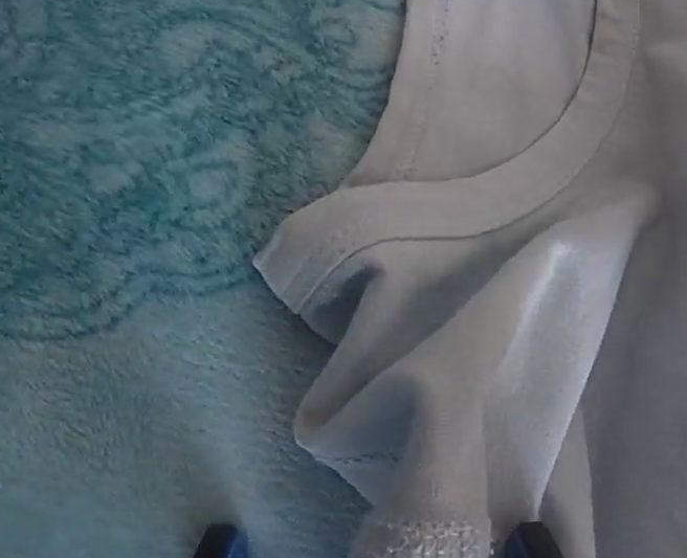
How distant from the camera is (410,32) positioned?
0.131 meters

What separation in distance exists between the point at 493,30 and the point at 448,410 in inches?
3.54

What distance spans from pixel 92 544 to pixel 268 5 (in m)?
0.108

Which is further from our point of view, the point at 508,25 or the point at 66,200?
the point at 508,25

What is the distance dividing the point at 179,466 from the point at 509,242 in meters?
0.075

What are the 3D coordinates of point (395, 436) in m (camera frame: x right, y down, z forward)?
(0.008, 0.026, 0.103)

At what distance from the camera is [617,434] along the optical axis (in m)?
0.125

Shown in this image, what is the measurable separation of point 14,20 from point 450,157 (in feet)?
0.293

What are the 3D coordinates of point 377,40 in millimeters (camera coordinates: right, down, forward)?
(7, -51, 131)

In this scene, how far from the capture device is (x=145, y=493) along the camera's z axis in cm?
10.7

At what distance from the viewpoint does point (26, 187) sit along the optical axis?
0.100 metres

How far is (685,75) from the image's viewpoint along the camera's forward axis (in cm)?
12.6

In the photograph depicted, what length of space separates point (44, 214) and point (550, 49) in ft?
0.380

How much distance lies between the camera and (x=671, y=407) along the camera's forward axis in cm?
11.7

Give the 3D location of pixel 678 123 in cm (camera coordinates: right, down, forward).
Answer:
(7.2, -3.7, 12.6)

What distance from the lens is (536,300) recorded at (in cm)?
11.0

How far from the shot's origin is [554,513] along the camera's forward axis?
0.378ft

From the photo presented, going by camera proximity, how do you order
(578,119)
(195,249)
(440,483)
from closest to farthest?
(440,483) < (195,249) < (578,119)

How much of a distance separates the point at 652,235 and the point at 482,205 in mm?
39

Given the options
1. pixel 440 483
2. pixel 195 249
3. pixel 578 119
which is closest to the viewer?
pixel 440 483

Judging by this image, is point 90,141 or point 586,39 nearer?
point 90,141

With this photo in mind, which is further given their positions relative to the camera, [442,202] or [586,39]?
[586,39]

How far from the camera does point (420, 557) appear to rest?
90mm
